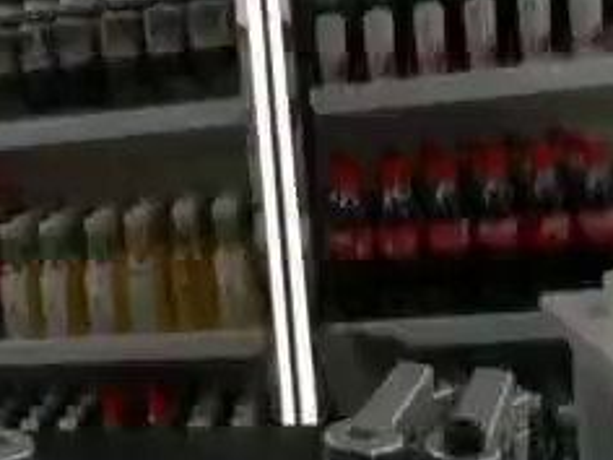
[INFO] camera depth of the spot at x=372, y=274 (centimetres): 137
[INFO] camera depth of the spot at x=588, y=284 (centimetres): 136
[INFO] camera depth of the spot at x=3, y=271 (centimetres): 137
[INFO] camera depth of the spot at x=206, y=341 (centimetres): 134
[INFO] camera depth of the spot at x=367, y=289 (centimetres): 137
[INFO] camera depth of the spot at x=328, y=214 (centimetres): 135
